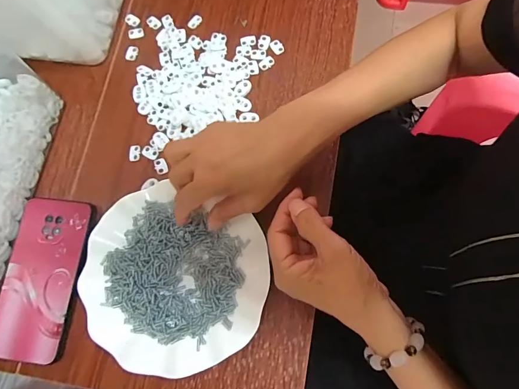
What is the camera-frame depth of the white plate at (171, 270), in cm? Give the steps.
Edges: (167, 179), (167, 378)
True span across the view ≈ 19.8 cm
Span in the image = 378 - 179 = 199 px
Focal length ≈ 360 px
Depth = focal length * true span / span in the image = 360 * 19.8 / 199 = 35.8 cm
